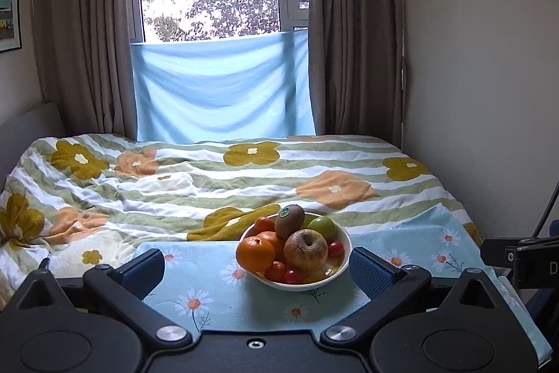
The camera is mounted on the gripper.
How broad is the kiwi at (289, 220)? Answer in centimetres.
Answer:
4.3
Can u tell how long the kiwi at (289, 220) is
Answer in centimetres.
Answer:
6.0
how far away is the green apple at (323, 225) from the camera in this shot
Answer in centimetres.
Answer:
50.4
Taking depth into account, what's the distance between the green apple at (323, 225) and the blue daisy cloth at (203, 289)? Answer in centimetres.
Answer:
23.7
